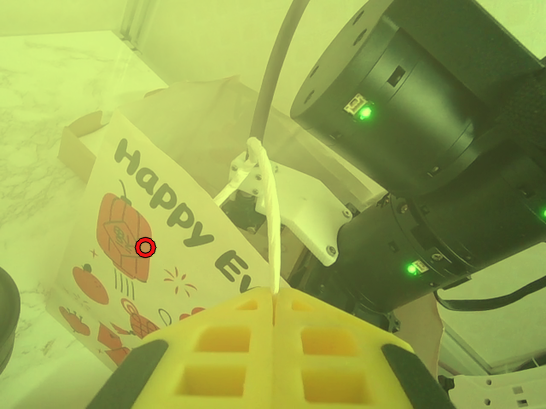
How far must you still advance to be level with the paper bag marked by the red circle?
Something like 8.3 centimetres.
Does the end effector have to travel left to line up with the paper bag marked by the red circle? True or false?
true
